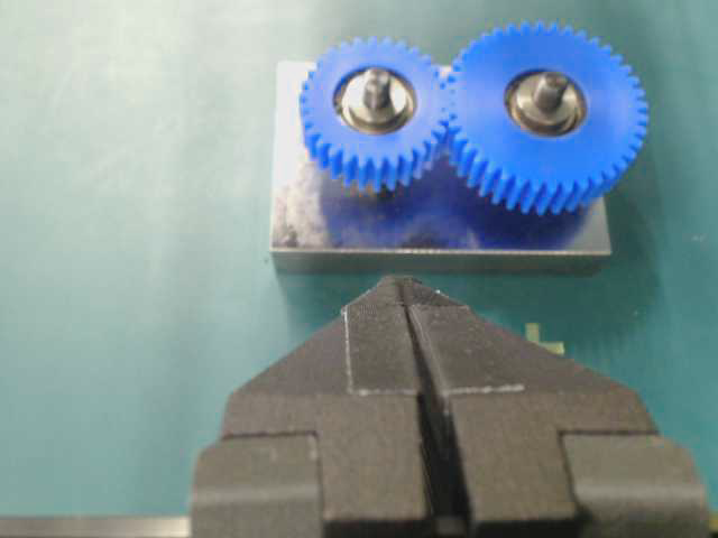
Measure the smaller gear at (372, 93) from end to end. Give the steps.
True size ≈ 6.6 cm
Endpoints: (368, 39), (380, 189)
Apparent size = sqrt((380 - 368)^2 + (189 - 39)^2) = 150 px
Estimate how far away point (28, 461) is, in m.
0.308
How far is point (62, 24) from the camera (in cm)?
39.8
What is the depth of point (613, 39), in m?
0.396
